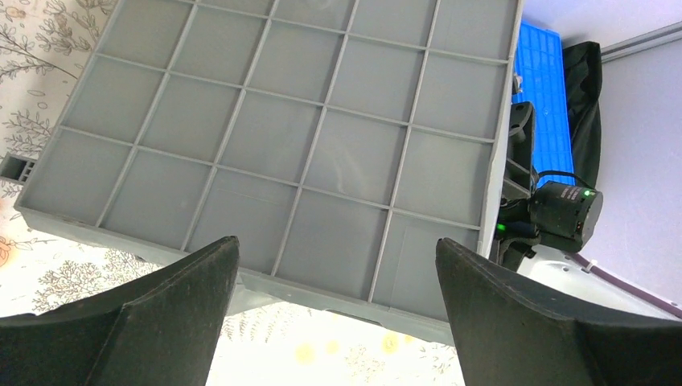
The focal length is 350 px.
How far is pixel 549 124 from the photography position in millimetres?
673

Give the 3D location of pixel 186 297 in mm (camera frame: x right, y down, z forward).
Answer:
(-45, 29, 98)

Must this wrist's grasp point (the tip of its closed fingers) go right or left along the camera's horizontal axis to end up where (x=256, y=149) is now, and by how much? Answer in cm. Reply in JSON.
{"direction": "left", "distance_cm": 4.8}

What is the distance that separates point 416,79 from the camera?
210 mm

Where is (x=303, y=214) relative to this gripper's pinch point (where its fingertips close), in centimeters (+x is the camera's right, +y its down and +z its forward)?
(-2.0, -0.9, 4.5)

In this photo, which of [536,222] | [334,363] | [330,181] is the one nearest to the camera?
[330,181]

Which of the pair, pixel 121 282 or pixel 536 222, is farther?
pixel 536 222

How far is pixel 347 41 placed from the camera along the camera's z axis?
0.22 metres

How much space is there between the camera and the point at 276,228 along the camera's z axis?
19.2 cm

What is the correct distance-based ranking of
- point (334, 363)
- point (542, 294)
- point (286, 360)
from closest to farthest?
point (542, 294), point (286, 360), point (334, 363)

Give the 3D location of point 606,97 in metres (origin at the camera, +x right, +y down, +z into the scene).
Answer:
(0.625, -0.234, 0.808)

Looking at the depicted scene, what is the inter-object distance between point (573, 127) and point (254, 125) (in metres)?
0.80

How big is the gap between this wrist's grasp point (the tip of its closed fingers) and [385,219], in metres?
0.05

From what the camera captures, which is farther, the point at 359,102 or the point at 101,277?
the point at 101,277

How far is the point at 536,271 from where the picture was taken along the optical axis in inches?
16.31

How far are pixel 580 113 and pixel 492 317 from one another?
0.84 metres

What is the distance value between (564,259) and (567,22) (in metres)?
0.57

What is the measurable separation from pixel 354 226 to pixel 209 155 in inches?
3.68

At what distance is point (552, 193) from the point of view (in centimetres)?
37.2

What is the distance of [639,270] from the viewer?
730 mm

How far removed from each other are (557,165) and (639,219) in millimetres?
248

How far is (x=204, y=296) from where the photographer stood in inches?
4.39

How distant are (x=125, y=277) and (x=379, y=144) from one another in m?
0.29

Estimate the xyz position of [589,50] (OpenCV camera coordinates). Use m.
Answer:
(0.530, -0.314, 0.732)

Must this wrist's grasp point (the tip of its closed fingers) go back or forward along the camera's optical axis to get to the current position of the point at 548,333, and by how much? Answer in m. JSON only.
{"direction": "back", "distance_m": 0.081}

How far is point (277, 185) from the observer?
0.648 feet

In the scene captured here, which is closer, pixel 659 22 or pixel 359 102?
pixel 359 102
